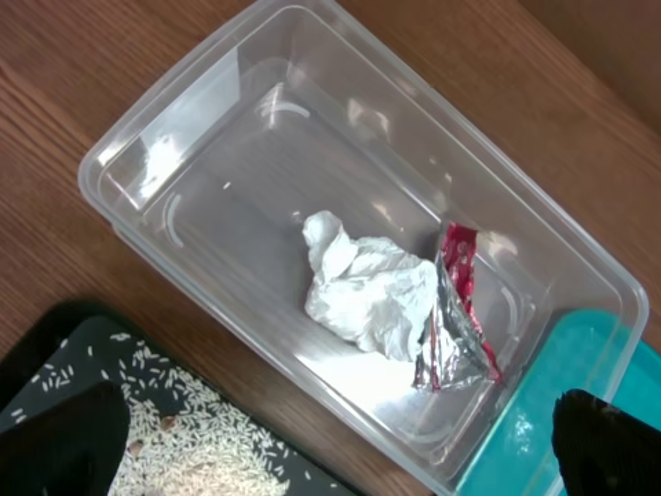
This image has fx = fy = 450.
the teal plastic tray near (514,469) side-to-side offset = right by 138 mm
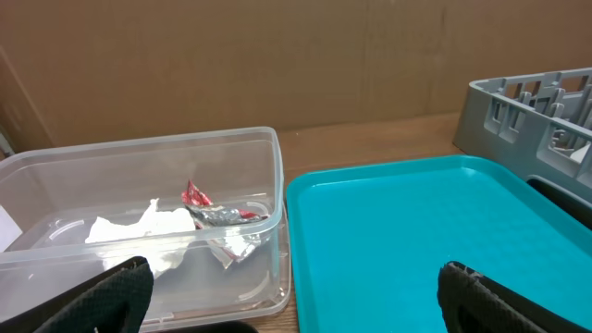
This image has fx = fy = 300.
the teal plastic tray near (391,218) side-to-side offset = right by 114 mm
